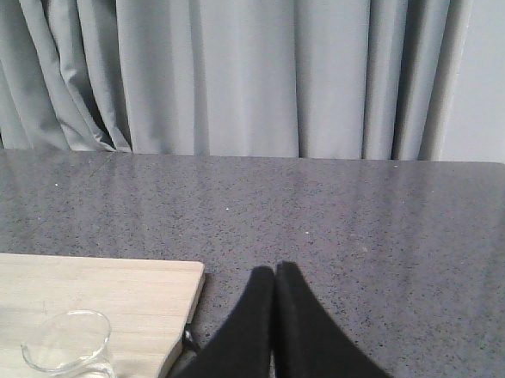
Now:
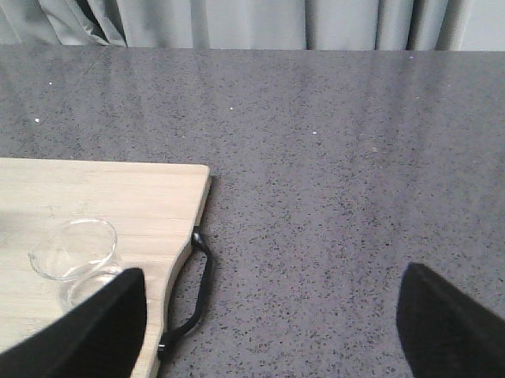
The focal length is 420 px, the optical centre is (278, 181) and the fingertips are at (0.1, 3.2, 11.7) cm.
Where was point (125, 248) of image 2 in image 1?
[115, 345]
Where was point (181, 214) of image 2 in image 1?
[173, 311]
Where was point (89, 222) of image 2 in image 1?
[83, 314]
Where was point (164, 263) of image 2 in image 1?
[154, 361]
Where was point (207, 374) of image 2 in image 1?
out of view
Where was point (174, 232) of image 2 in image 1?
[165, 329]
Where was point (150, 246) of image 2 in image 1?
[140, 343]
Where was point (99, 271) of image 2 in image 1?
[88, 368]
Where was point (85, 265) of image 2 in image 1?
[75, 360]
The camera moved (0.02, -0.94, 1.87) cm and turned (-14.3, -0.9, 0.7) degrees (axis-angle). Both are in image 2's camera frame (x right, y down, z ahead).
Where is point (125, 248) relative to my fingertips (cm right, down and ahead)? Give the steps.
Same point in image 1: (115, 345)
Lens distortion: small, but the shift is too small to rely on once the turn is undone
Depth ~ 33.6 cm
Right of the camera = (x - centre x) * depth / focal length = (125 - 278) * 33.6 / 420 = -12.2 cm
Down from the camera = (y - centre y) * depth / focal length = (248 - 181) * 33.6 / 420 = 5.4 cm
From the fingertips = (right, down, depth) - fingertips = (-12.2, 5.4, 33.6) - (0.1, 3.2, 11.7) = (-12.3, 2.2, 21.9) cm
Between the fingers? no
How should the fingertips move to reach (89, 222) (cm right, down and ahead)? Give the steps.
Same point in image 1: (83, 314)
Lens distortion: small
Corrected for the turn = (83, 314) rotated by (14.3, 0.9, -0.7) degrees = (101, 207)
Shift in y = 207 - 222 = -15 px
Pixels from centre = 207 - 181 = 26 px
Depth = (focal length * move down - pixels from centre * move ahead) / shift = (420 * (-0.94) - 26 * 1.87) / (-15) = (-394.8 - 48.62) / (-15) = -443.42 / (-15) = 29.6 cm
Right of the camera = (x - centre x) * depth / focal length = (89 - 278) * 29.6 / 420 = -13.3 cm
Down from the camera = (y - centre y) * depth / focal length = (222 - 181) * 29.6 / 420 = 2.9 cm
From the fingertips = (right, down, depth) - fingertips = (-13.3, 2.9, 29.6) - (0.1, 3.2, 11.7) = (-13.4, -0.3, 17.9) cm
Between the fingers? no
